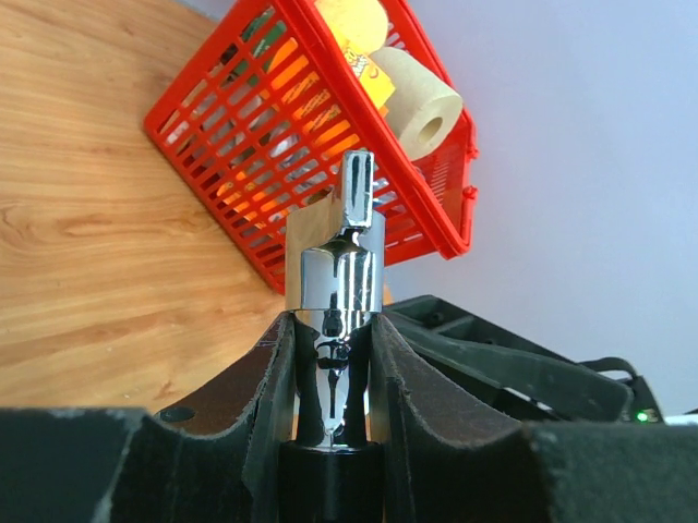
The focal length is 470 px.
[request] For this image, determine the depth of pixel [106, 391]. Answer in cm.
[reply] 36 cm
[request] Tell me the depth offset from pixel [405, 211] to pixel [689, 219]. Answer in cm.
[reply] 24 cm
[request] Please identify which of pixel [80, 165] and pixel [187, 204] is nearest the camera.
[reply] pixel [80, 165]
[request] distance from camera to pixel [272, 37]? Answer in cm.
[reply] 40 cm
[request] Estimate the distance from the camera to pixel [64, 266]. Answer in cm.
[reply] 37 cm
